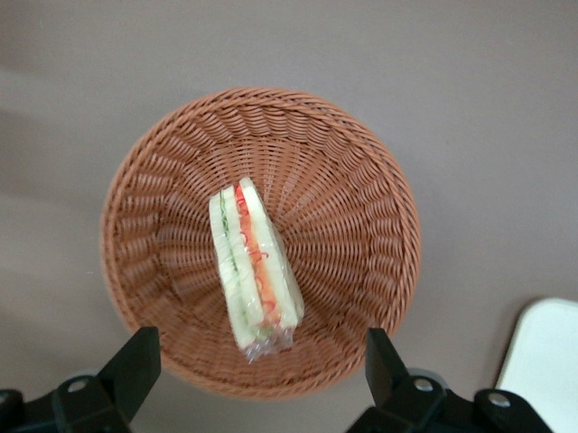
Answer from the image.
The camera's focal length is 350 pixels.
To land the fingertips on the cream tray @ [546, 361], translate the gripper 300 mm right, 141 mm down and 205 mm forward.
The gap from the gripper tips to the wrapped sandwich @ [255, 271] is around 115 mm.
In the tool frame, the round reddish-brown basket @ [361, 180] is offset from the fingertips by 81 mm right, 61 mm up and 187 mm forward.
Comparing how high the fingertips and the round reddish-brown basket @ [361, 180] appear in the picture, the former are lower.
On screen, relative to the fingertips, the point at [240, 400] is lower.
